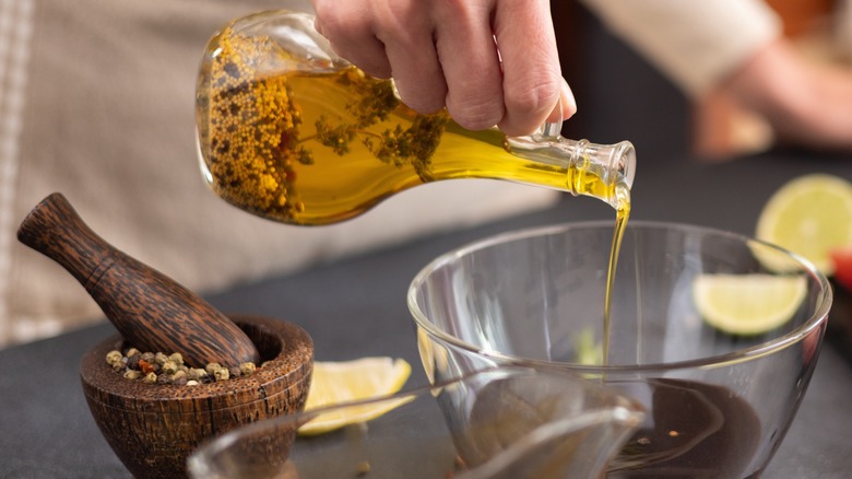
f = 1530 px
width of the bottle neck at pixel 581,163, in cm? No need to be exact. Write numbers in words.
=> Two centimetres.
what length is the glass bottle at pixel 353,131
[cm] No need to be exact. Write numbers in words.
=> Eighteen centimetres.
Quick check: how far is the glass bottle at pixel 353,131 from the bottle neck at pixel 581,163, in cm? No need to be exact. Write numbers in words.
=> Ten centimetres.
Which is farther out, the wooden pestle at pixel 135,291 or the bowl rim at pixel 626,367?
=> The wooden pestle.
